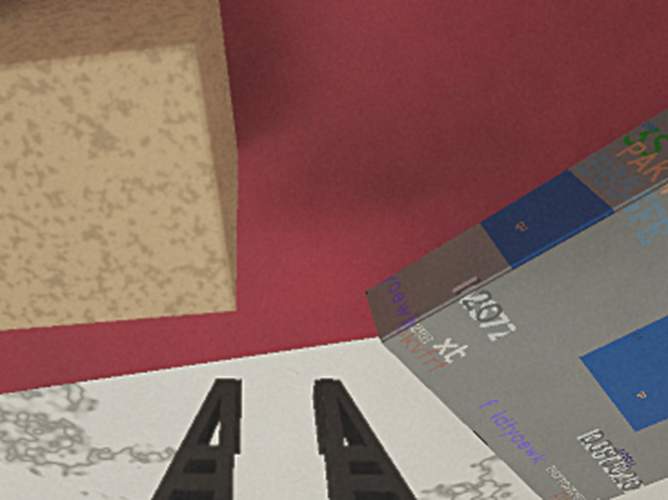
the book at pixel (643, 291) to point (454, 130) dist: 3.1 inches.
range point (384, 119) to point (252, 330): 3.8 inches.
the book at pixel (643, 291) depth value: 7.2 inches.
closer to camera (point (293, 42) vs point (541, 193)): Point (293, 42).
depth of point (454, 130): 6.6 inches.
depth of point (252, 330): 8.1 inches.
